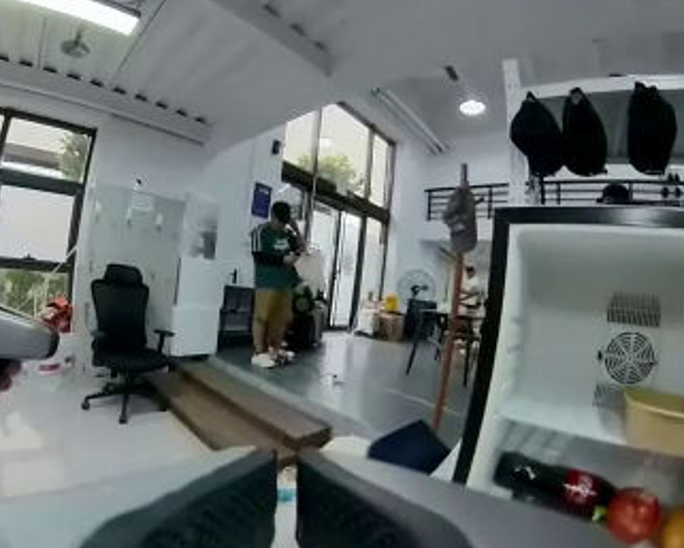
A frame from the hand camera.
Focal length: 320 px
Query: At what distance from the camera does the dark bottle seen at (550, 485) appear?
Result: Approximately 42 cm.
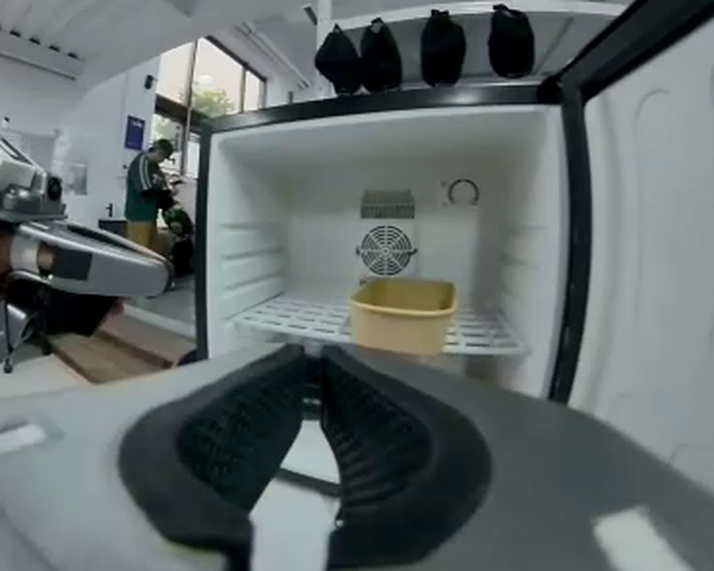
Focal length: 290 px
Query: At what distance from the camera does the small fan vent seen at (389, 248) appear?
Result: Approximately 48 cm.
